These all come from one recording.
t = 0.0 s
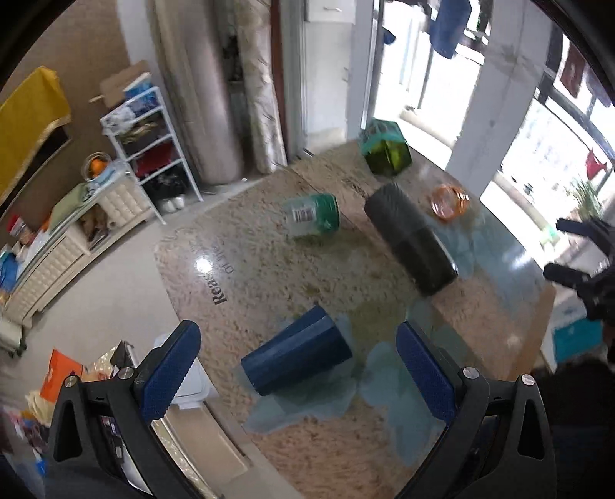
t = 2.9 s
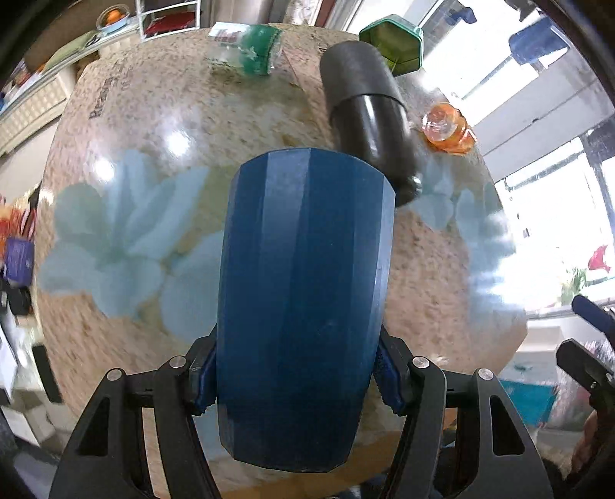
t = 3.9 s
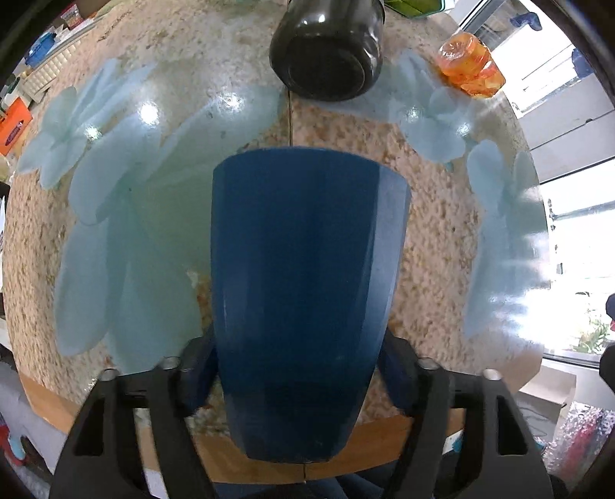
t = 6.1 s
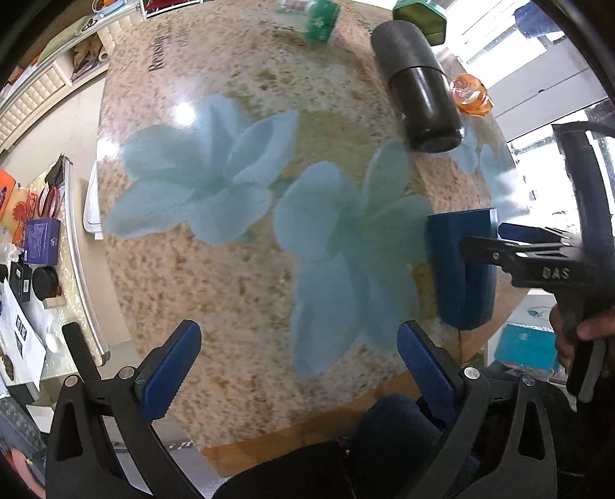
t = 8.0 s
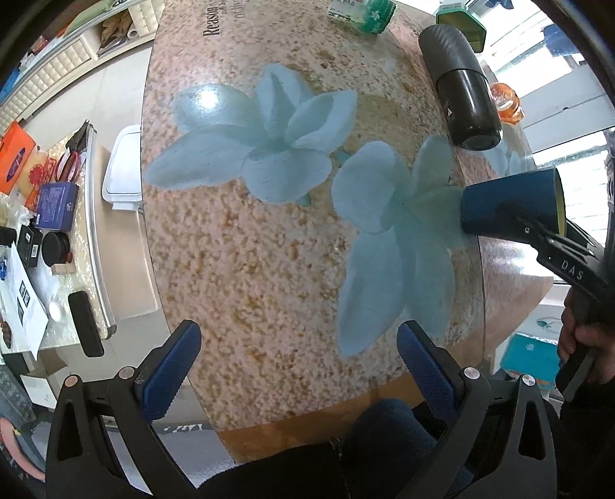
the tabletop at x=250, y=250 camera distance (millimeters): 173
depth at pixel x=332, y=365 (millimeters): 185
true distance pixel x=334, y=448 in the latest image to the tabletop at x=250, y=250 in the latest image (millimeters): 207
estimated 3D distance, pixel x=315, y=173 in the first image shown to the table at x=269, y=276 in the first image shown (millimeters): 247
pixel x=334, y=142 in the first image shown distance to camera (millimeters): 1694
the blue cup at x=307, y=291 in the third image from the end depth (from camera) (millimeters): 61
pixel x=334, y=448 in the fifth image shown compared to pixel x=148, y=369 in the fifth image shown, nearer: pixel x=148, y=369 in the fifth image shown
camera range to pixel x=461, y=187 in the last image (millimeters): 217
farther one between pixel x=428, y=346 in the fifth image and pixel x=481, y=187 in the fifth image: pixel x=481, y=187 in the fifth image
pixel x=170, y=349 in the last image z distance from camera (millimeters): 78
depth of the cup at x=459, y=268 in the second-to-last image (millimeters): 181
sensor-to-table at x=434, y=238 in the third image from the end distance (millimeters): 142
